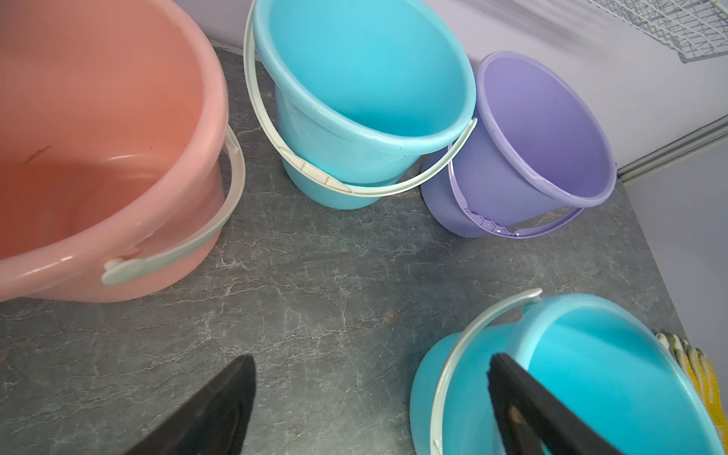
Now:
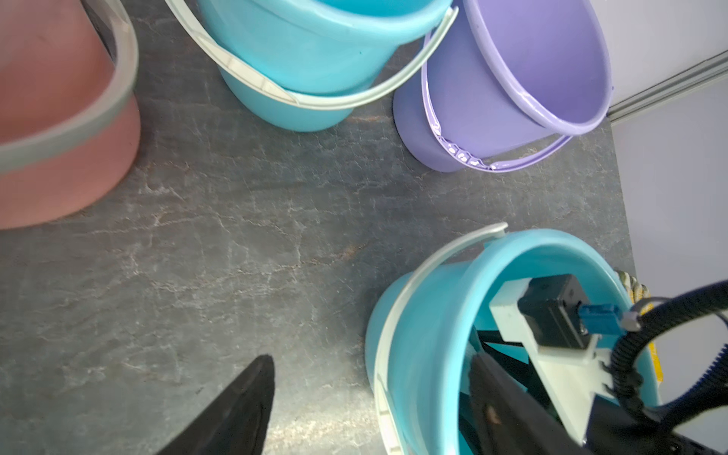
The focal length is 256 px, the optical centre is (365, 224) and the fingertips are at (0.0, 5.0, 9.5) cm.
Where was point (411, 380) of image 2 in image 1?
[466, 447]
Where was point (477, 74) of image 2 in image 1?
[496, 162]
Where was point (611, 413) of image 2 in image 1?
out of view
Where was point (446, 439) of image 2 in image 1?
out of view
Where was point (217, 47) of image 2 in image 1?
[295, 156]
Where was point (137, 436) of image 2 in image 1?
out of view
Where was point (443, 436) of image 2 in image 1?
out of view
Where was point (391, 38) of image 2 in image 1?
[431, 149]
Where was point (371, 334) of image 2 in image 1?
[416, 401]
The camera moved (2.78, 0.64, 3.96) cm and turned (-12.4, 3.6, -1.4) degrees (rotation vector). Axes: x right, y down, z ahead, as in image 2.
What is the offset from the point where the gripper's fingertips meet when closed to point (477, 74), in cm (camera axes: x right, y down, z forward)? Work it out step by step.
Same point in image 1: (496, 162)
Lens distortion: small, but non-square pixels can throw off triangulation
Estimated depth ≈ 22.3 cm
Right of the camera ≈ 9.7 cm
Down from the camera ≈ -12.3 cm
From the fingertips = (right, down, depth) − fingertips = (9.7, -12.3, 22.3) − (0.0, 5.0, 9.5) = (9.7, -17.3, 12.8) cm
Is that point where the fingertips would close? no
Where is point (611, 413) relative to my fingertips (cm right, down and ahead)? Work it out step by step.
Same point in image 1: out of view, so can't triangulate
Estimated depth ≈ 15.6 cm
Right of the camera ≈ 15.0 cm
Down from the camera ≈ 10.9 cm
From the fingertips = (right, down, depth) − fingertips = (15.0, 10.9, 15.6) − (0.0, 5.0, 9.5) = (15.0, 5.9, 6.1) cm
Is that point where the fingertips would close? no
